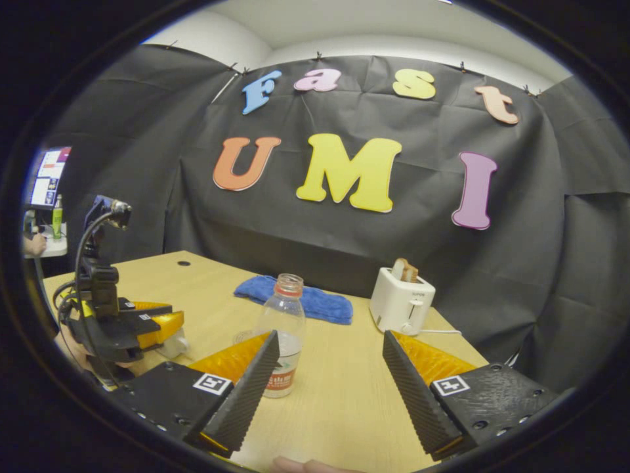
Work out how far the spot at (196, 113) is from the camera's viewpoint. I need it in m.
0.99 m.

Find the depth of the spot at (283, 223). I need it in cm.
80 cm.

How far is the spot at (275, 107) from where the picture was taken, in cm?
88 cm.

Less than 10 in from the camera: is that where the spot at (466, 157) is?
No.

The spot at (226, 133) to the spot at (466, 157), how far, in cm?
115 cm.

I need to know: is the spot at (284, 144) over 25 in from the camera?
Yes.

